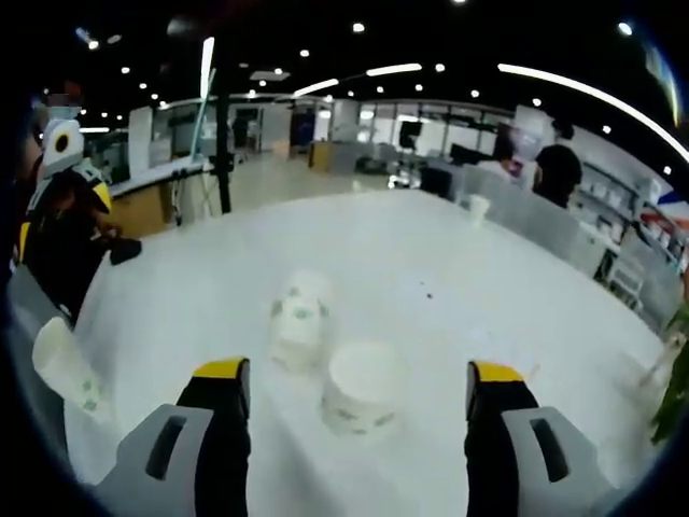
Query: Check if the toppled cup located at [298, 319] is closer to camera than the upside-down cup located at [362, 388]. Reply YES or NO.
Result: NO
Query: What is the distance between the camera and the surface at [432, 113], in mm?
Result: 4500 mm
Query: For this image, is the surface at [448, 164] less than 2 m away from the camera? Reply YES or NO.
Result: NO
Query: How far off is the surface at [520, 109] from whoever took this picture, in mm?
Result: 2914 mm
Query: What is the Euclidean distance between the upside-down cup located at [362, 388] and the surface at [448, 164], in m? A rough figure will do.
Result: 4.48 m
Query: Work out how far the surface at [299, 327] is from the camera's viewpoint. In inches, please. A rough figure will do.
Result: 8 in
